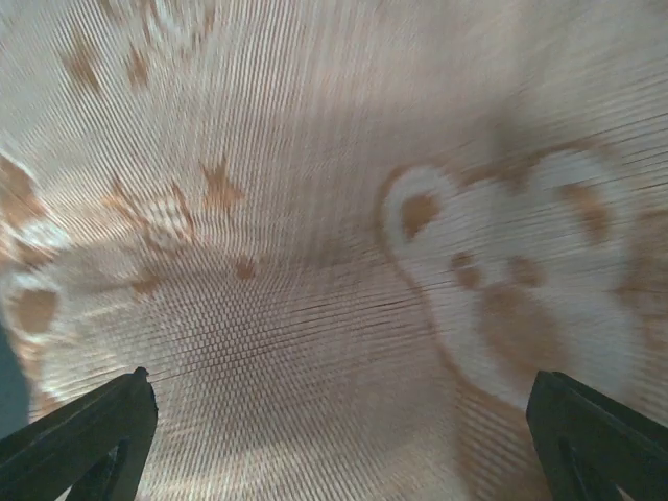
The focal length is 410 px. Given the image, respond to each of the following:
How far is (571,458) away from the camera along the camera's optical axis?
0.081m

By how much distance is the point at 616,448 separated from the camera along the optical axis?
0.066 m

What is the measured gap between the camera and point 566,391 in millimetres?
80

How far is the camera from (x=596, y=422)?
7.0 centimetres

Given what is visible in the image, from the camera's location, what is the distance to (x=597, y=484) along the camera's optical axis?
0.078 m

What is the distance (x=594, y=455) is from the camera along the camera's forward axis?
7.1 centimetres

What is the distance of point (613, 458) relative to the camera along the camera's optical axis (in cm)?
6.7

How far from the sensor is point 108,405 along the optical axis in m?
0.077

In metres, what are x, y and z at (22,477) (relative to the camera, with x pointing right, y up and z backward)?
(-0.043, -0.032, -0.057)

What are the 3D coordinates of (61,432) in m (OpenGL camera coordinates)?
(-0.044, -0.030, -0.066)

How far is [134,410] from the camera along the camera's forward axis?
86 millimetres
